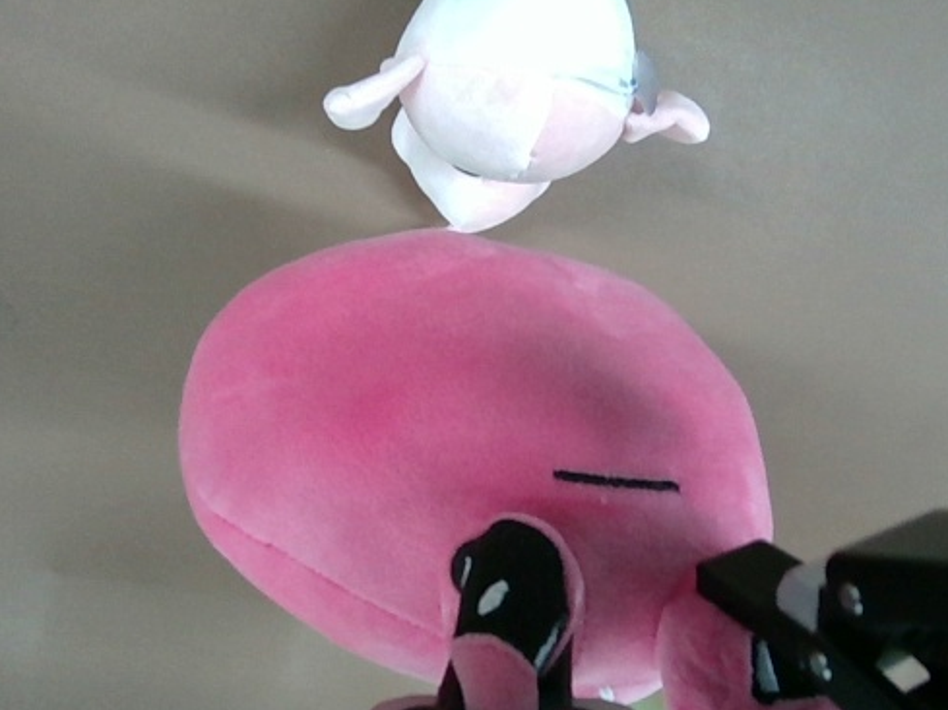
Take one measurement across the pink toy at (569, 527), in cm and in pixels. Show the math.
Physical span ~ 12.6 cm
Edges: (310, 624), (761, 456)
Apparent span = sqrt((761 - 310)**2 + (624 - 456)**2) = 481 px
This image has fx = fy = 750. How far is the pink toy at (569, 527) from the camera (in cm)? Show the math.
Depth = focal length * physical span / apparent span = 750 * 12.6 / 481 = 19.6 cm
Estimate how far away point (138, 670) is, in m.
0.533
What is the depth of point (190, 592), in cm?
52.0
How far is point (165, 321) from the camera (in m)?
0.447
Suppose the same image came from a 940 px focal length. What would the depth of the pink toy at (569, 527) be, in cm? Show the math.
Depth = focal length * physical span / apparent span = 940 * 12.6 / 481 = 24.6 cm
